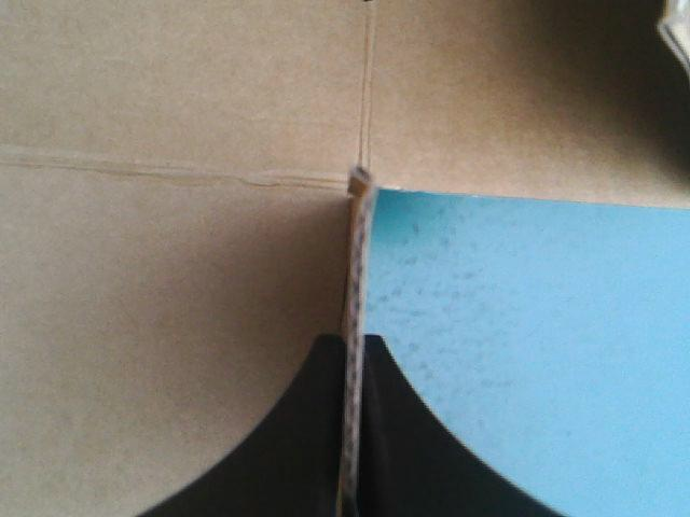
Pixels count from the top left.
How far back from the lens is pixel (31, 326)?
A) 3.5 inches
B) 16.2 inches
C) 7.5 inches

C

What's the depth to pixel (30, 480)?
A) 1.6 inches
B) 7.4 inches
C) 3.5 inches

B

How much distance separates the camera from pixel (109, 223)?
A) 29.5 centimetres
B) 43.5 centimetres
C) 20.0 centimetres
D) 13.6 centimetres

C

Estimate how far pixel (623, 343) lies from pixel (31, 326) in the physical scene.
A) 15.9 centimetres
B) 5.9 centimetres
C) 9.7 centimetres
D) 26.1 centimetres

D

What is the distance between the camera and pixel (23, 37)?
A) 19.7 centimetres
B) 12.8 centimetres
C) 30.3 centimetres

A

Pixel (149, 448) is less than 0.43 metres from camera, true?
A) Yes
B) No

A

